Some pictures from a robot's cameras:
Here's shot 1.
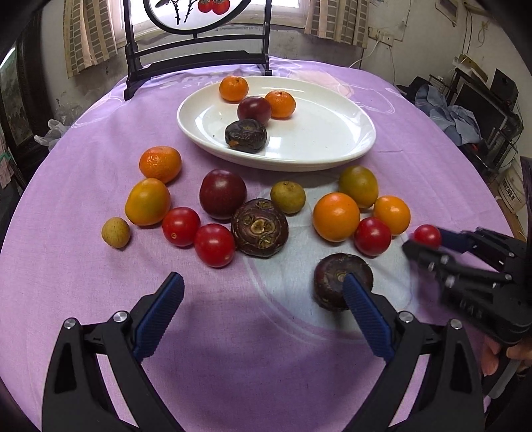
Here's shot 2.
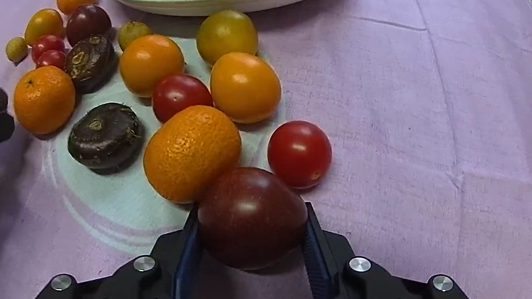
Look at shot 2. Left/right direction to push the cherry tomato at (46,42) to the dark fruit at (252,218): right.
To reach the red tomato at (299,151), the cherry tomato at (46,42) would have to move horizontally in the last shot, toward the right.
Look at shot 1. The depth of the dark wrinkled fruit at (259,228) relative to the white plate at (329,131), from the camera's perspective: closer.
